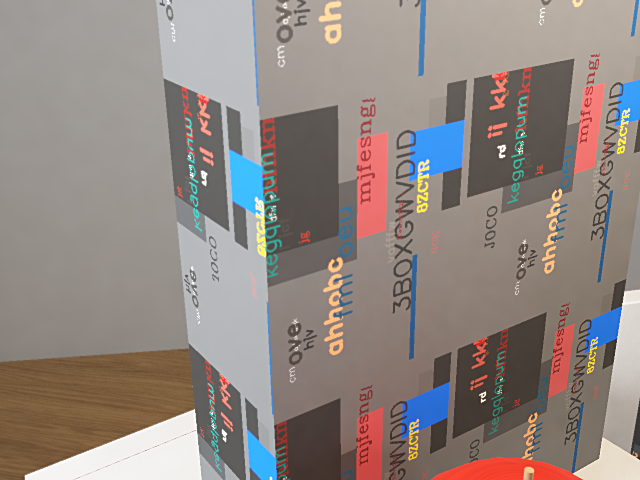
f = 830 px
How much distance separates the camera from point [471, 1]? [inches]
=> approximately 8.9 inches
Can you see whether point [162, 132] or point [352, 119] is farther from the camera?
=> point [162, 132]
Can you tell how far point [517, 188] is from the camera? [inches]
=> approximately 10.4 inches
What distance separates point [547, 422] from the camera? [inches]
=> approximately 12.6 inches
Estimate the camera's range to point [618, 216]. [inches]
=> approximately 11.9 inches
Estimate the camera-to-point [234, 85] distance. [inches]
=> approximately 8.2 inches
